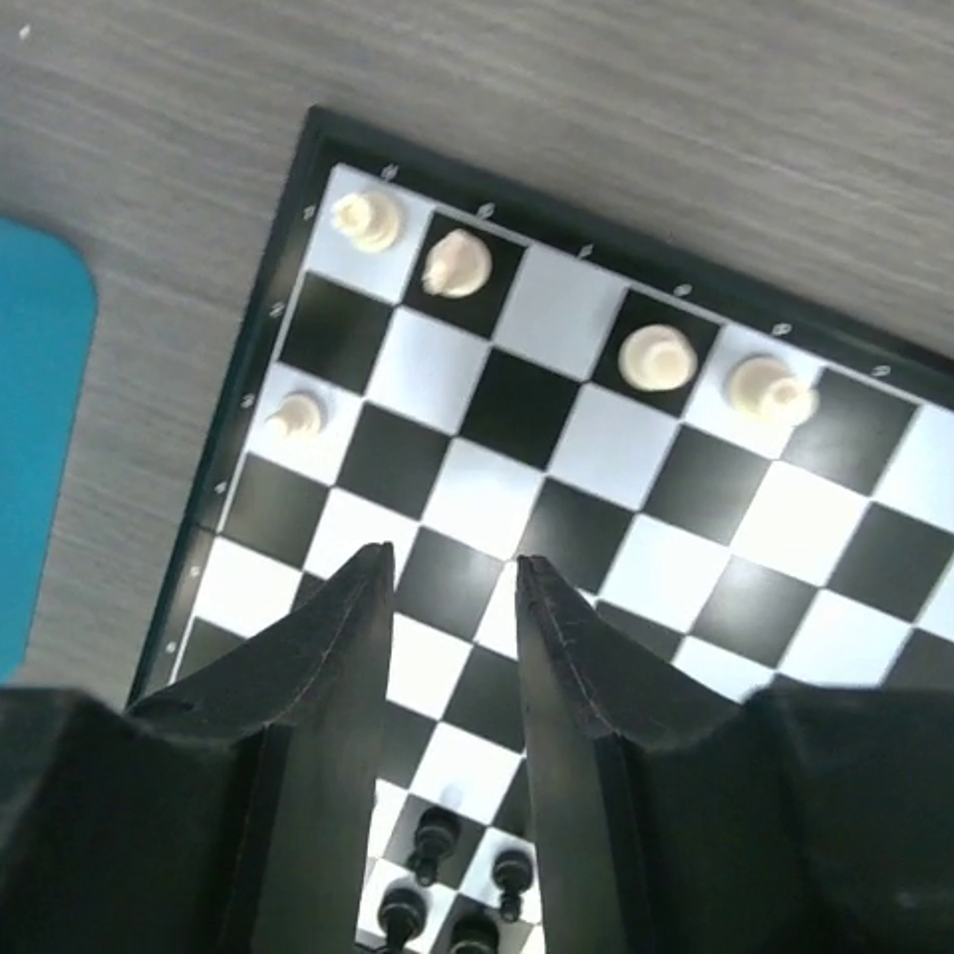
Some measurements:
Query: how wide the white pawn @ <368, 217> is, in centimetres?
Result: Approximately 2.0 cm
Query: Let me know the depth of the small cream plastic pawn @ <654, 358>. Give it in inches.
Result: Approximately 8.9 in
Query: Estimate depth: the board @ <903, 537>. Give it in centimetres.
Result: Approximately 23.8 cm
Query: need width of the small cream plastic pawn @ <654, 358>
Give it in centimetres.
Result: Approximately 2.3 cm
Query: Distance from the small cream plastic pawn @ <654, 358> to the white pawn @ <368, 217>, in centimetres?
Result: Approximately 9.5 cm
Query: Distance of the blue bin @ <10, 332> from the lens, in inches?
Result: Approximately 9.1 in
